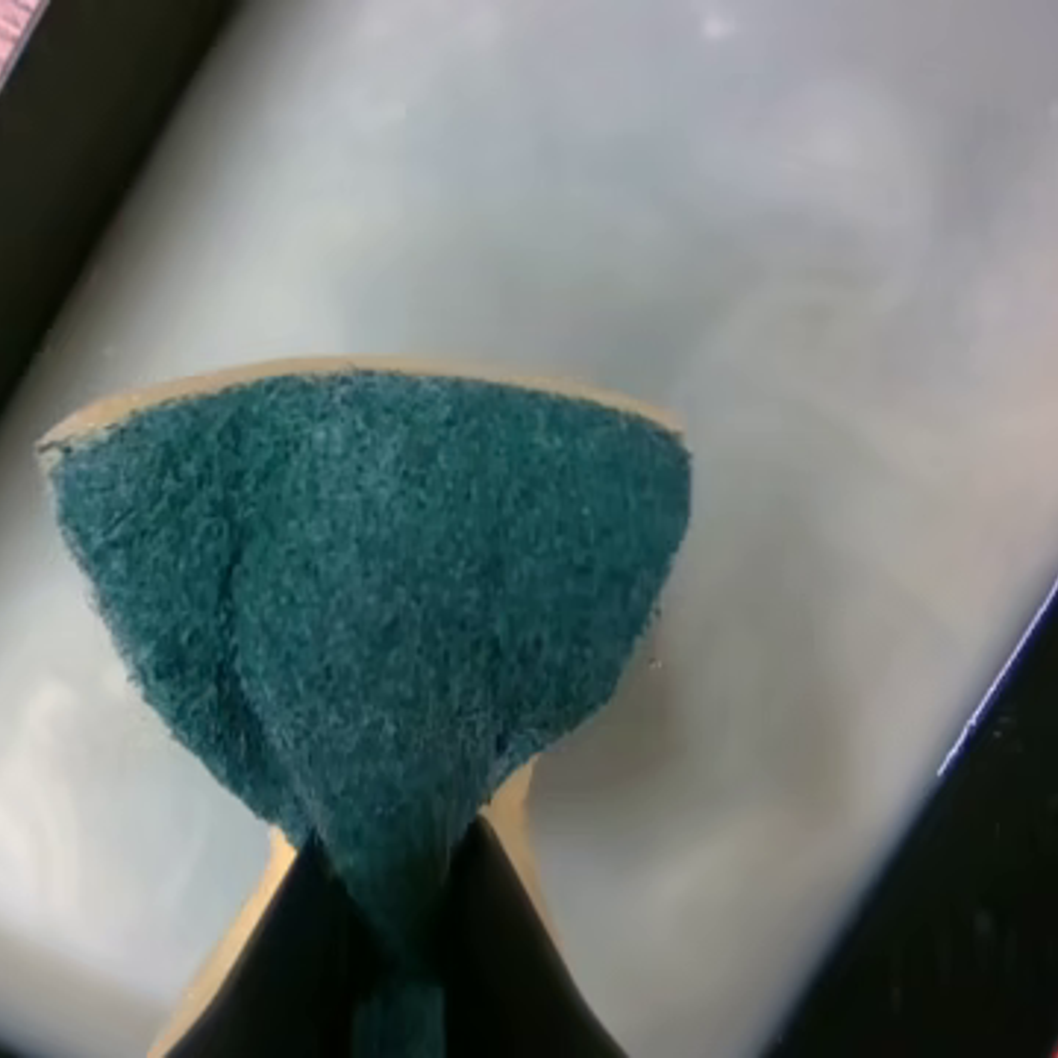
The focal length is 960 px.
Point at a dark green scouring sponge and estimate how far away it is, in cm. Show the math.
Pixel: (377, 539)
Endpoints: (209, 763), (688, 470)
Apparent size = sqrt((688 - 209)^2 + (763 - 470)^2) = 562 px
Real size ≈ 5.0 cm
Depth = focal length * real size / apparent size = 960 * 5.0 / 562 = 8.5 cm
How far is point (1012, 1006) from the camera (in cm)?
13.9
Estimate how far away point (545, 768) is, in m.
0.166
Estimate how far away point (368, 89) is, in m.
0.153
